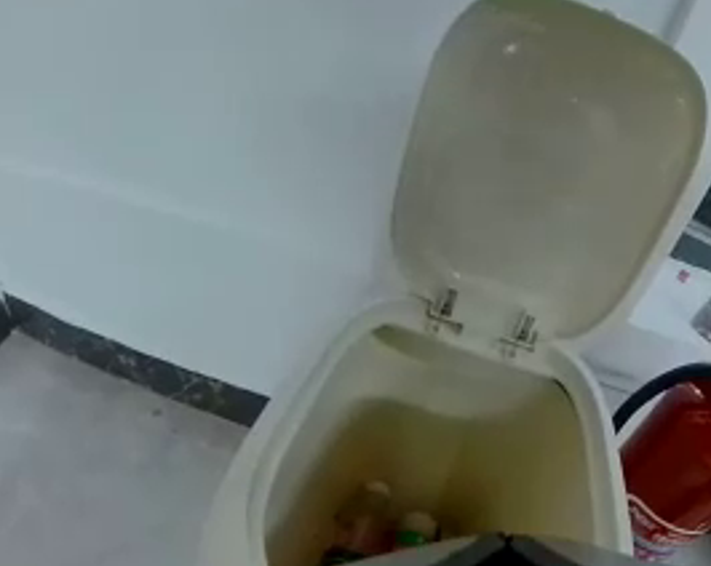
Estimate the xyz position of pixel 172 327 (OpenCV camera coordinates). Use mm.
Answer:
(-275, 60, 621)

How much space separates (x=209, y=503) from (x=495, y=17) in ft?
2.220

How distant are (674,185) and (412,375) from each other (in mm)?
277

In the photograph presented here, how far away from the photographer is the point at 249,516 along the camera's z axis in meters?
0.169

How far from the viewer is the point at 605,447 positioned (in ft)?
0.692

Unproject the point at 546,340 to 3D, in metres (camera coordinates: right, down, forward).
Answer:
(0.152, 0.045, 0.298)

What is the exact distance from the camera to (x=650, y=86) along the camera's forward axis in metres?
0.200

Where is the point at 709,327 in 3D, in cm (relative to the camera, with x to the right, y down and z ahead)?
(42.2, 4.3, 36.0)

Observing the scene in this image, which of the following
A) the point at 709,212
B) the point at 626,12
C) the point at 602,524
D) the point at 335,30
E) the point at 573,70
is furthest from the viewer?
the point at 709,212

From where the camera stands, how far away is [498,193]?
0.274 m

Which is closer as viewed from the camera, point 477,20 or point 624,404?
point 477,20

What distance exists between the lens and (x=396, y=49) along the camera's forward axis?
0.355 meters

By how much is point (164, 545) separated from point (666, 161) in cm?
73.1

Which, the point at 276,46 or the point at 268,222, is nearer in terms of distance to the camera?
the point at 276,46

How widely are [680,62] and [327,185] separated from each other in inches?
13.50

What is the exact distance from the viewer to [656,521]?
0.256 m

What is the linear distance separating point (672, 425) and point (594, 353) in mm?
148

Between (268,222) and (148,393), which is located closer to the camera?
(268,222)

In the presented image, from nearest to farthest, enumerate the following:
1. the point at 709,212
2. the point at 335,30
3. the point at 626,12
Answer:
the point at 626,12 < the point at 335,30 < the point at 709,212

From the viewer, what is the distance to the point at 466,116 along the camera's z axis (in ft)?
0.852

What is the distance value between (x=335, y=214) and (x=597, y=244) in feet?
0.922

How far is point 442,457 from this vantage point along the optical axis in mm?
412

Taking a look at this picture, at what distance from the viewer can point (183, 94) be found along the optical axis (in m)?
0.455
